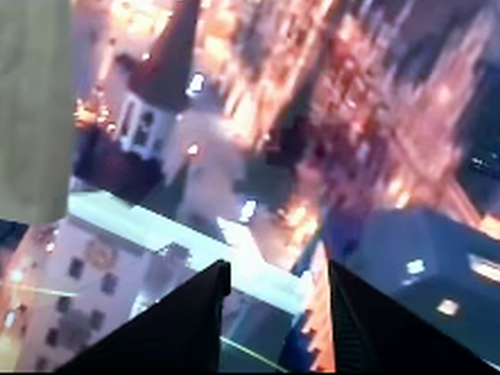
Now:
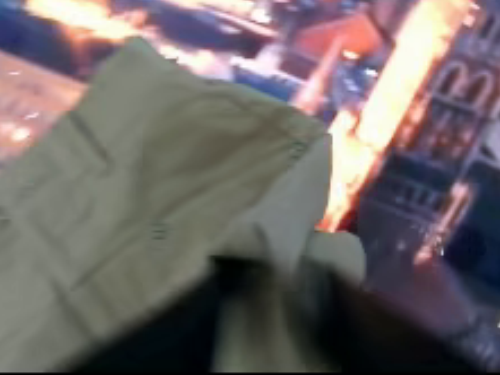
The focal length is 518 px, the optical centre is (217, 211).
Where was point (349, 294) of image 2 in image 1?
on the gripper
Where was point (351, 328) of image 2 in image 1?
on the gripper
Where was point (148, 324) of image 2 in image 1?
on the gripper
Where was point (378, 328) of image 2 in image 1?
on the gripper
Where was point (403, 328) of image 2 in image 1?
on the gripper
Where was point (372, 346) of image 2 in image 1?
on the gripper
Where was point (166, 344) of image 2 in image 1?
on the gripper
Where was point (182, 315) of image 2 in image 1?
on the gripper
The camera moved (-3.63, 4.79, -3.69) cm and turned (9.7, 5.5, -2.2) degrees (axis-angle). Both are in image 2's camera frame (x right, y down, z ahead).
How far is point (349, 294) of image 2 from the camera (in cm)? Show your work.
Match in image 1: it moves with the camera, so can't triangulate
Estimated depth ≈ 13.5 cm
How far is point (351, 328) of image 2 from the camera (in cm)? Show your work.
Match in image 1: it moves with the camera, so can't triangulate
Estimated depth ≈ 12.1 cm
